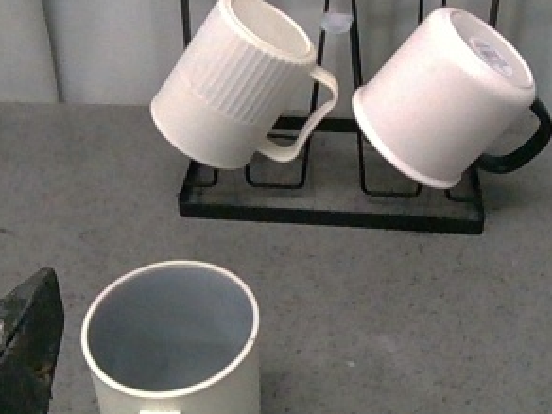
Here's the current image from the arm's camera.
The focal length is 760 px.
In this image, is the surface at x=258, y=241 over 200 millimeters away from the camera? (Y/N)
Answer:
Y
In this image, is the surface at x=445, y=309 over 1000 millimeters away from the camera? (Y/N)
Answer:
N
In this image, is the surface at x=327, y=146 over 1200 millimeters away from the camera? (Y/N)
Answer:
N
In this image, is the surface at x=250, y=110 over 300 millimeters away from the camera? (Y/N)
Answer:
Y
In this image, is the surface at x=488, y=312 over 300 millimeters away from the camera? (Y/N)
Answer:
Y
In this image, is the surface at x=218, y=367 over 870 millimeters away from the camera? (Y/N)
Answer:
N
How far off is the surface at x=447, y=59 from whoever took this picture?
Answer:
451 millimeters
